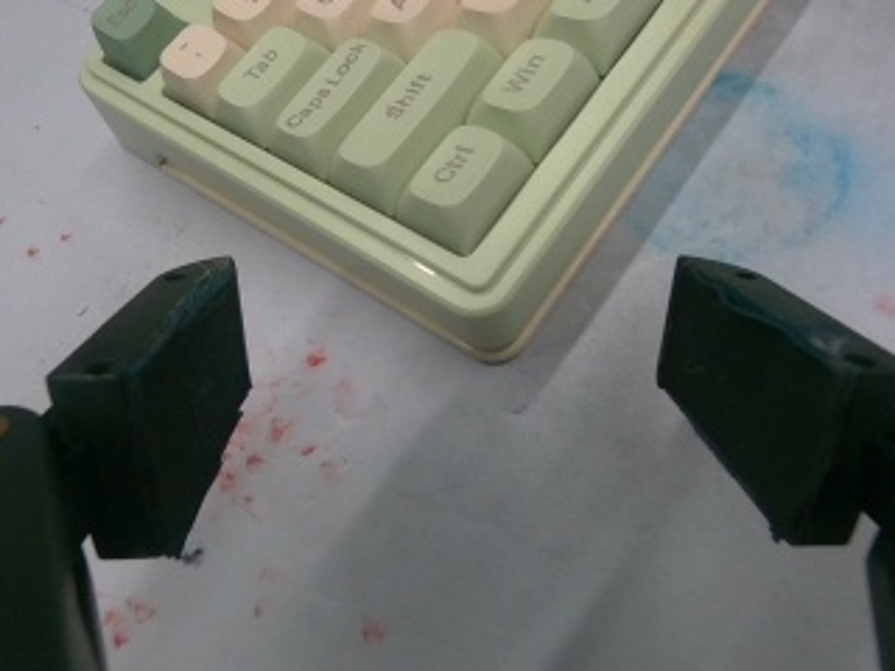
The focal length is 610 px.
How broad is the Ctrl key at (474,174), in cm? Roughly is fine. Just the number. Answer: 2
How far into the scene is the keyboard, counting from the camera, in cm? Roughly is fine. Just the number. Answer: 12
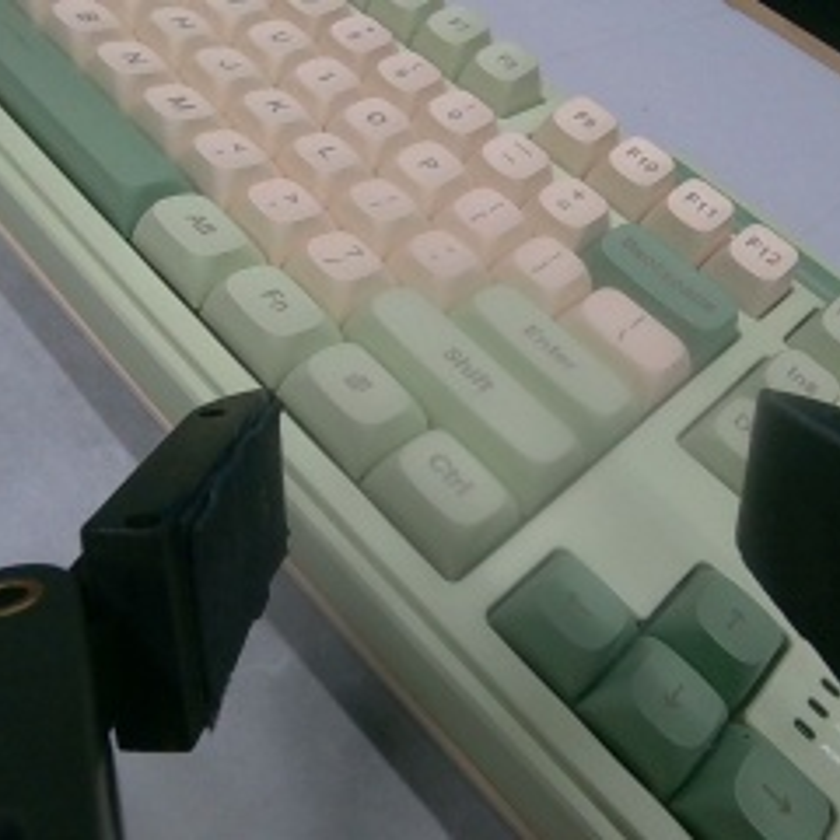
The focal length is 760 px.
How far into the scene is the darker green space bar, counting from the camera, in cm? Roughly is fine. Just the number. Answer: 15
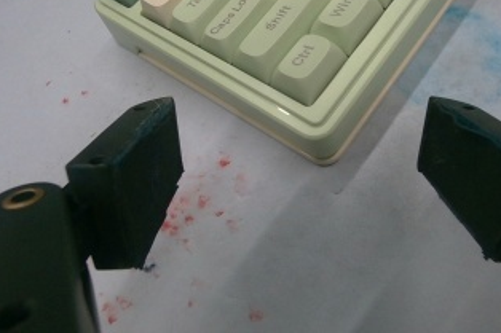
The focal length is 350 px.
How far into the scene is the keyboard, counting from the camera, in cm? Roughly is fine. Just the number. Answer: 12
